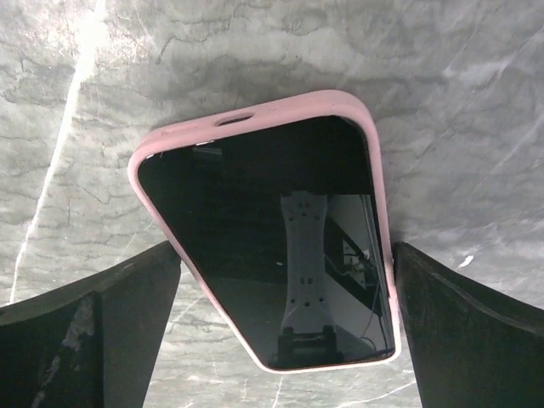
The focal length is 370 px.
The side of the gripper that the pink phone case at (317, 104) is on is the right.
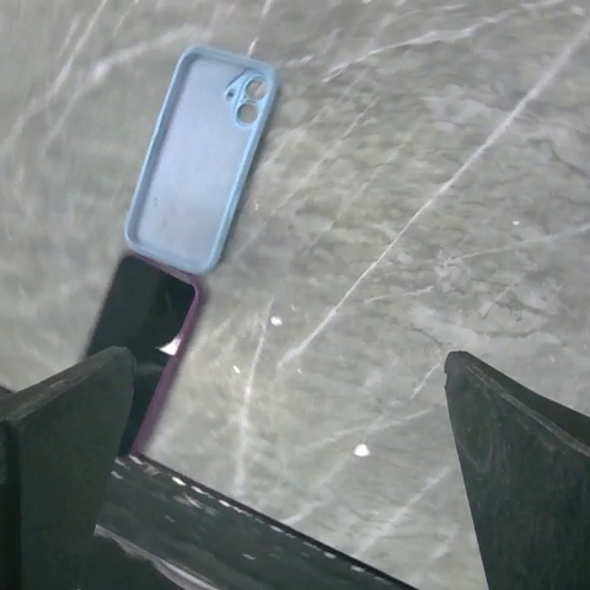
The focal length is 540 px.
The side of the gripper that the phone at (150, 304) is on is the left.
